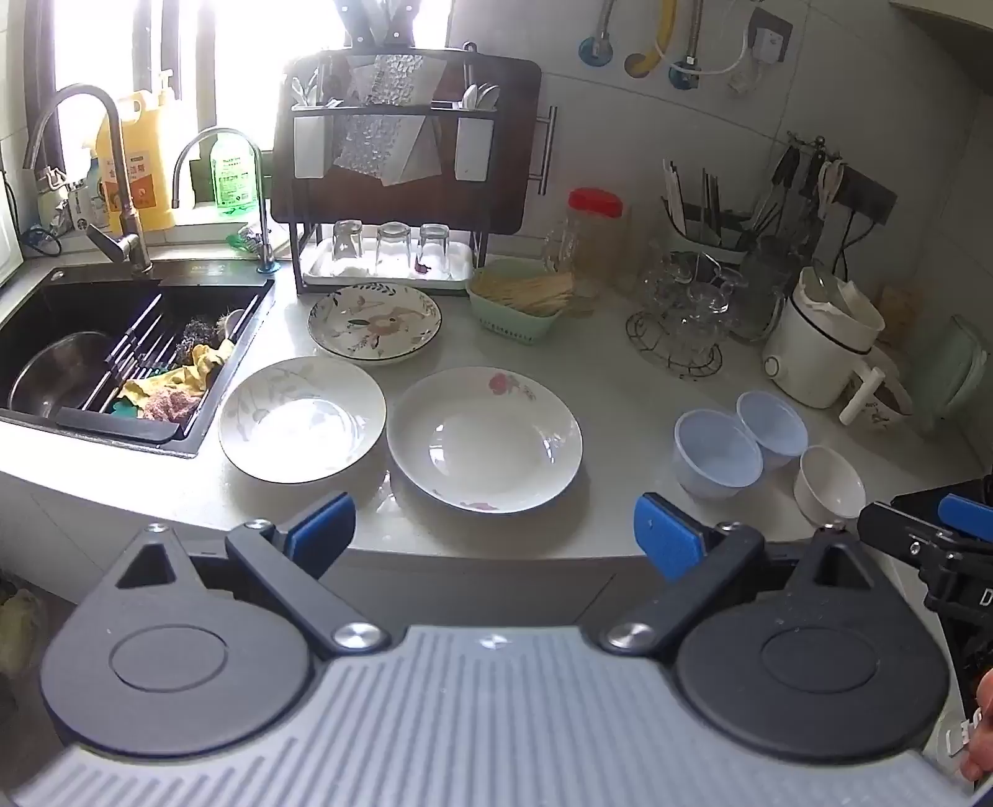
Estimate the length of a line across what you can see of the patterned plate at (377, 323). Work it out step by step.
Physical span ≈ 18.3 cm
Edges: (308, 318), (440, 327)
Span in pixels = √((440 − 308)² + (327 − 318)²) = 132 px
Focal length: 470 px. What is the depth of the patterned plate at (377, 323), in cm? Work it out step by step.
Depth = focal length × physical span / span in pixels = 470 × 18.3 / 132 = 65.2 cm
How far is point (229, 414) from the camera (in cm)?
45.4
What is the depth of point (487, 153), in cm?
57.4
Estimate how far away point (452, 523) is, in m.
0.43
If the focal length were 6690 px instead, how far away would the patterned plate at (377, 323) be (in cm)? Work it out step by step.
Depth = focal length × physical span / span in pixels = 6690 × 18.3 / 132 = 927.5 cm
